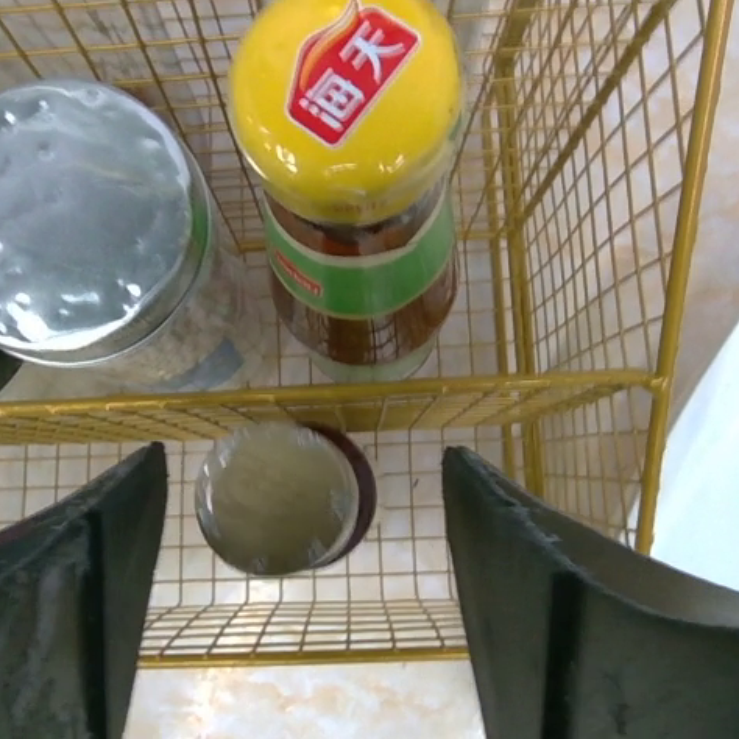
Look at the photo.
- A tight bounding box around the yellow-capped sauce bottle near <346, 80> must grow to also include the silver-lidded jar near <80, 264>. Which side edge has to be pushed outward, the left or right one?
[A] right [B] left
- [B] left
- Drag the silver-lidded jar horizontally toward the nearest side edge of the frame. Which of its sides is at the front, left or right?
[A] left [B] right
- [A] left
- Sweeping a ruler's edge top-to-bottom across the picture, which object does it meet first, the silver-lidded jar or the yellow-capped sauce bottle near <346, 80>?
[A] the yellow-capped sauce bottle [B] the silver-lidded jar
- [A] the yellow-capped sauce bottle
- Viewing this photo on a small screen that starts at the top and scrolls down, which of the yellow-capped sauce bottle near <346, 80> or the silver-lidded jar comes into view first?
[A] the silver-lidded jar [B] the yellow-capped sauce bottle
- [B] the yellow-capped sauce bottle
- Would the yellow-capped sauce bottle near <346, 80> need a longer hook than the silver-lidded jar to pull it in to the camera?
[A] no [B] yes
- [A] no
